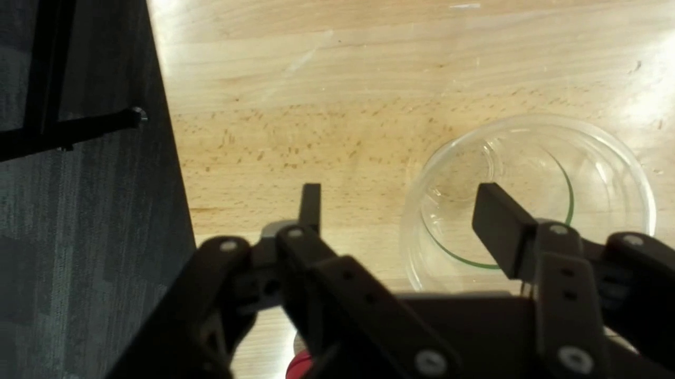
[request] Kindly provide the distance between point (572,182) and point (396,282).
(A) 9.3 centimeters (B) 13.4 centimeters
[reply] (B) 13.4 centimeters
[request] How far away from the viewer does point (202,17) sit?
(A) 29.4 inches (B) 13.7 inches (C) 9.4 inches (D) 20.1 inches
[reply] (C) 9.4 inches
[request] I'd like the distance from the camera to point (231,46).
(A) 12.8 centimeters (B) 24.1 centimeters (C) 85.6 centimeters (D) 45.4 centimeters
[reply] (B) 24.1 centimeters
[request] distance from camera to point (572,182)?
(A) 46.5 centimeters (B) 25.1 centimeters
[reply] (B) 25.1 centimeters
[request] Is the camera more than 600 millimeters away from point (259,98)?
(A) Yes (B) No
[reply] (B) No
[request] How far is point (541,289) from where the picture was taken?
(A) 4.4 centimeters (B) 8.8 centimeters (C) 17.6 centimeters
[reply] (B) 8.8 centimeters
